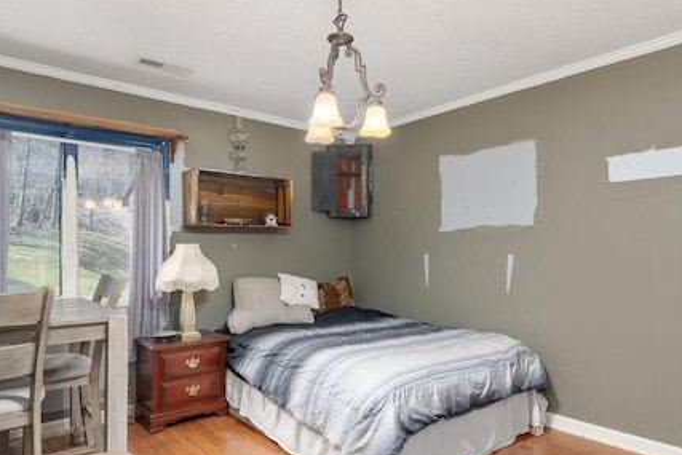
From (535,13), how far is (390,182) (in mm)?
2110

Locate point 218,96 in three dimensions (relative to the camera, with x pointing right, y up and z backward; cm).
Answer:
(-95, 101, -373)

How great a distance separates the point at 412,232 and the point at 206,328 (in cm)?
192

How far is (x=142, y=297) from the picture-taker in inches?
134

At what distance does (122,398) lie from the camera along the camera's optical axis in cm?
223

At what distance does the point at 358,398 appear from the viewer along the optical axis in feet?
7.36

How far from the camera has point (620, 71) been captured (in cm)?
286

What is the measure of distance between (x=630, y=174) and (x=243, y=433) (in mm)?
2911

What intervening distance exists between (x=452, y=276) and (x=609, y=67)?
5.89 ft

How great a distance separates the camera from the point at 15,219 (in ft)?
9.97

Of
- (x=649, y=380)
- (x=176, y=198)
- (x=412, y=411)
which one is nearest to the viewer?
(x=412, y=411)

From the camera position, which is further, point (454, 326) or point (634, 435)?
point (454, 326)

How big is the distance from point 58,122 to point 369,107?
2203 millimetres

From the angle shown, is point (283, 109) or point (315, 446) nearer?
point (315, 446)

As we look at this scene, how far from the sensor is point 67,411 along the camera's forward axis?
3.06 metres

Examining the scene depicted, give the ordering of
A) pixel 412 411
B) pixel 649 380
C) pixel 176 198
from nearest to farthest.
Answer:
1. pixel 412 411
2. pixel 649 380
3. pixel 176 198

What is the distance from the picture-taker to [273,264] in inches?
164

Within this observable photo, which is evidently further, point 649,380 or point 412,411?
point 649,380

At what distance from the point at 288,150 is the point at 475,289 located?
2.06 metres

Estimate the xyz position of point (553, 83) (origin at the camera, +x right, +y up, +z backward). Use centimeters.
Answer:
(144, 97, -318)

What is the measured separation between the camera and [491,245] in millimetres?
3483

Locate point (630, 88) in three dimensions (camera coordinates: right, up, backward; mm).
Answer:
(1746, 832, -2811)

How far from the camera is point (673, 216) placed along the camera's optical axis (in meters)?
2.60
